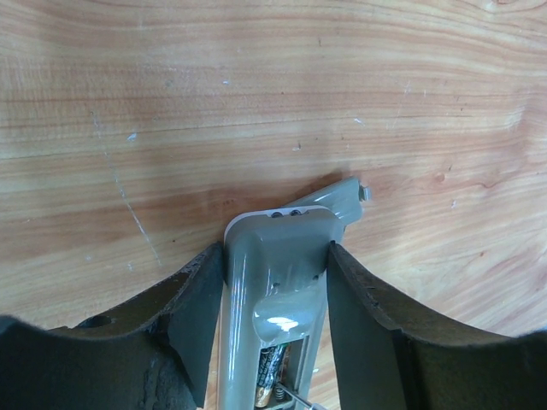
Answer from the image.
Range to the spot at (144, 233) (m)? Approximately 0.132 m
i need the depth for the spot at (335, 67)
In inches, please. Approximately 5.6 in
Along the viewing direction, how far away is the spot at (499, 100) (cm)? Approximately 21.1 cm
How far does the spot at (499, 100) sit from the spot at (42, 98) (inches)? Approximately 8.9 in
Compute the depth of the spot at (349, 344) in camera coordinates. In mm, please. Approximately 98 mm
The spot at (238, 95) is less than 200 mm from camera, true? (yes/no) Yes
